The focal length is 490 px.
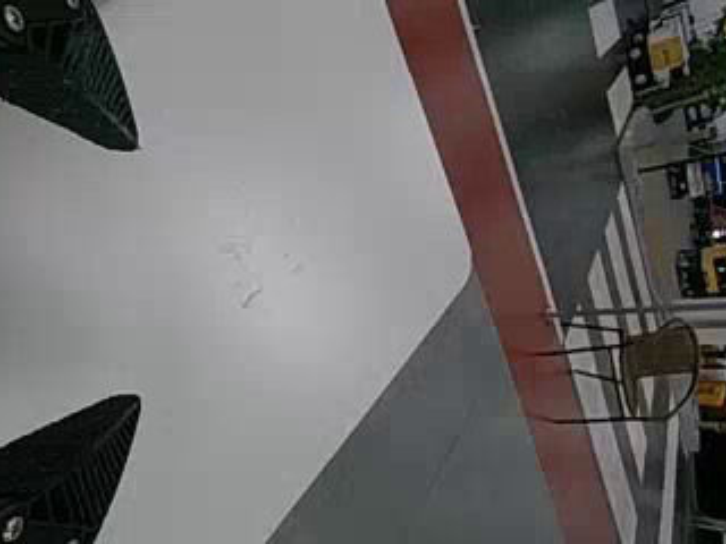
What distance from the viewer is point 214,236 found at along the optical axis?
12.03 inches

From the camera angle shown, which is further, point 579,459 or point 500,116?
point 579,459

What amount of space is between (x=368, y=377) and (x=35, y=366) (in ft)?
0.82

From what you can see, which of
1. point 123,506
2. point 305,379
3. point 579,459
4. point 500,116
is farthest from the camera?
point 579,459

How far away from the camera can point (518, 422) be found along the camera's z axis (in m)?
2.71

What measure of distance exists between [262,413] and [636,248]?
21.881 feet

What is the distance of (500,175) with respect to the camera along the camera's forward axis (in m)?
2.94

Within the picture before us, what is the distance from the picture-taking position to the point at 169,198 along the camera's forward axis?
0.930ft

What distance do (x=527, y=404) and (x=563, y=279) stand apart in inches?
47.84

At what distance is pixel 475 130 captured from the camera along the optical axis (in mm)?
2714

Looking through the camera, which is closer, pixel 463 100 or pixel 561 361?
pixel 463 100

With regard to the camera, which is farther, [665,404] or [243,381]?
[665,404]

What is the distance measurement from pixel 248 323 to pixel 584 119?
5267 mm

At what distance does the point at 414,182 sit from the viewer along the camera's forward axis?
508mm

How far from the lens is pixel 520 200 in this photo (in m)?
3.15

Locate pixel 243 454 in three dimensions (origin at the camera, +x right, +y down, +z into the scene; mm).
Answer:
(-75, 114, 303)

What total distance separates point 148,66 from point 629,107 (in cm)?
835.1

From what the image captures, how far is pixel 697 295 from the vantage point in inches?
316.29

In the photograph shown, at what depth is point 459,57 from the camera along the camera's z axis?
2659 millimetres

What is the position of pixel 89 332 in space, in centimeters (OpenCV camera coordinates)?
(-13.7, 3.0, 23.8)

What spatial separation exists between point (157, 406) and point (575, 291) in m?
4.03

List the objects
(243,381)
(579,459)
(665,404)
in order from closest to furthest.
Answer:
(243,381)
(579,459)
(665,404)

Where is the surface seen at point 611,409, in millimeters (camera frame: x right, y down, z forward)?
(2073, 1152, 4238)
